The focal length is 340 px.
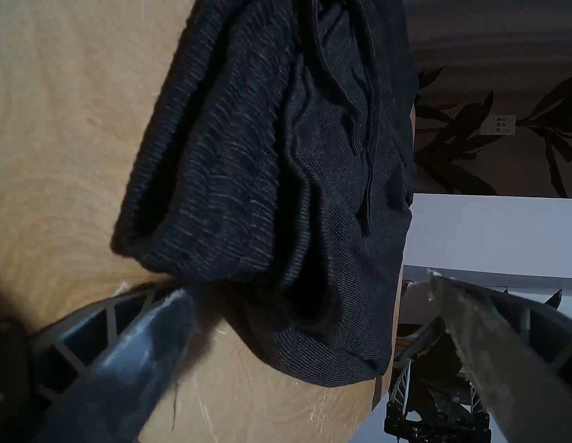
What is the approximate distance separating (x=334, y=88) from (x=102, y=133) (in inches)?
4.65

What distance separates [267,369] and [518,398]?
0.136 metres

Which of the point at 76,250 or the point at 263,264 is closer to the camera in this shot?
the point at 76,250

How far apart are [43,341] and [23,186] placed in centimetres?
3.4

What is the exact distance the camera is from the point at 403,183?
16.04 inches

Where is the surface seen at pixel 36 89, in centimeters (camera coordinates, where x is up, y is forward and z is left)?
(2.9, 7.0, 5.8)

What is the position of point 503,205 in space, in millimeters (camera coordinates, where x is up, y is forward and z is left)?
(35, 801, -566)

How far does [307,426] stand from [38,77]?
0.261m

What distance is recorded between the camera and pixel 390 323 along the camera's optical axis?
1.667 ft

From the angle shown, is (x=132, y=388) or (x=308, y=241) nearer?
(x=132, y=388)

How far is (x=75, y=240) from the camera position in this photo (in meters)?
0.084

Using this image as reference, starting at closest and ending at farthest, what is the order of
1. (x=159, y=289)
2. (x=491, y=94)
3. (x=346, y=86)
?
1. (x=159, y=289)
2. (x=346, y=86)
3. (x=491, y=94)

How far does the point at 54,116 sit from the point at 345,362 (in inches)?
10.10

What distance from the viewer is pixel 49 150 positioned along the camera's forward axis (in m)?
0.076

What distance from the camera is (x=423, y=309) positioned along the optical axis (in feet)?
4.438

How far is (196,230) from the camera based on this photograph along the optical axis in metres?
0.090

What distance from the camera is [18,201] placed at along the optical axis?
7.1 cm

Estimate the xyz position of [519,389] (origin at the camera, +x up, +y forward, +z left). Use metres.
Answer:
(-0.039, 0.067, -0.052)

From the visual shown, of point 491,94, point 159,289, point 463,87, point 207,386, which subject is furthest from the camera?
point 463,87

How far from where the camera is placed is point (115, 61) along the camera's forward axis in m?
0.088

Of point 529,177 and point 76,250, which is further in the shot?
point 529,177

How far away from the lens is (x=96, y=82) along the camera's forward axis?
8.4 cm

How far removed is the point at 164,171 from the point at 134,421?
66 mm
